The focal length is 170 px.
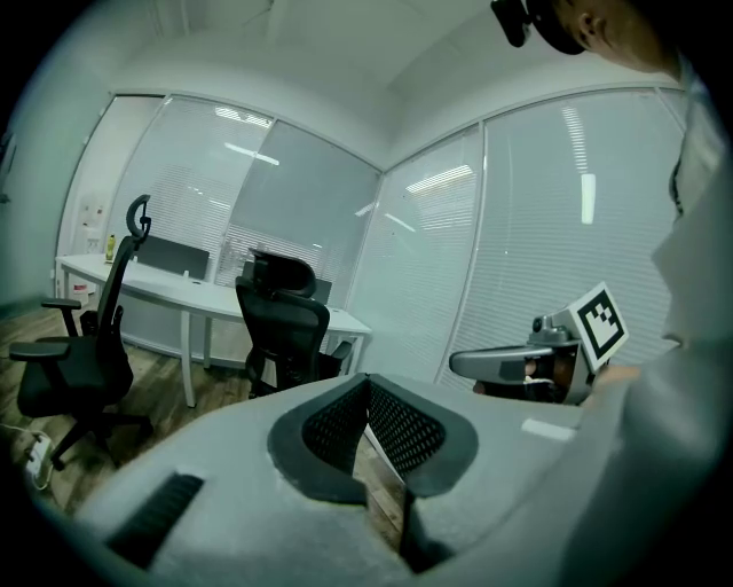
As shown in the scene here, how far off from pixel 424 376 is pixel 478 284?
566 millimetres

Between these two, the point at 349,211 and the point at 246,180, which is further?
the point at 349,211

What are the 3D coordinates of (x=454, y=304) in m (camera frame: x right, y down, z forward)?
(0.454, 0.071, 0.842)

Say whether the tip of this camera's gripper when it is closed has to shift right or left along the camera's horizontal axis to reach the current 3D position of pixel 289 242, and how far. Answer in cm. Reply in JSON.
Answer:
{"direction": "left", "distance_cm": 69.7}

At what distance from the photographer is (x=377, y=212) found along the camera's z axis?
5.478 feet

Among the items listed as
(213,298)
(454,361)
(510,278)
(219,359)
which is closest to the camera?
(454,361)

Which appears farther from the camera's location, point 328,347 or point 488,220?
point 328,347

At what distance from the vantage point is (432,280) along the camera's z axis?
98.8 cm

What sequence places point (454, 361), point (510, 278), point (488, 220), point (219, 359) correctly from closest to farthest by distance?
point (454, 361), point (510, 278), point (488, 220), point (219, 359)

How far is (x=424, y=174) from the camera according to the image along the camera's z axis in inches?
47.93

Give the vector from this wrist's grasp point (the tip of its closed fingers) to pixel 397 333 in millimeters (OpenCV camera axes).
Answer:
(199, 228, 1009)

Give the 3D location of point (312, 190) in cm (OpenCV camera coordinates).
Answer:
(-50.9, -93.2, 144.6)

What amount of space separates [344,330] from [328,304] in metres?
0.590

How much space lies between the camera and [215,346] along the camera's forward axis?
1.240 meters

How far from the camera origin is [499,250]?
0.687 meters

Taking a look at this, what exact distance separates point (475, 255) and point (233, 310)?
1.342 metres

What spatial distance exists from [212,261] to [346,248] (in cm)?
122.2

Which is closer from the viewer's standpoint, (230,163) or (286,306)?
(286,306)

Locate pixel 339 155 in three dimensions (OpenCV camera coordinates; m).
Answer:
(-0.278, -1.388, 1.498)

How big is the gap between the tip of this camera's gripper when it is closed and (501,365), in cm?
11.5

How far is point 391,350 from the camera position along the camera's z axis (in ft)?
3.716

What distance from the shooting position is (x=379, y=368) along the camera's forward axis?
3.870ft

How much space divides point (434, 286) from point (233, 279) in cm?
154.2

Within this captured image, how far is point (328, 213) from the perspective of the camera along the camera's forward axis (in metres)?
1.562

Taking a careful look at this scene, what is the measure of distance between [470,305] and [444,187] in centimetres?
82.6

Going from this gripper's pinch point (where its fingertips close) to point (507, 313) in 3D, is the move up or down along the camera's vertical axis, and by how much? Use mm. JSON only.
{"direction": "down", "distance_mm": 44}

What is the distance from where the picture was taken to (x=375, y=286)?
143.7 centimetres
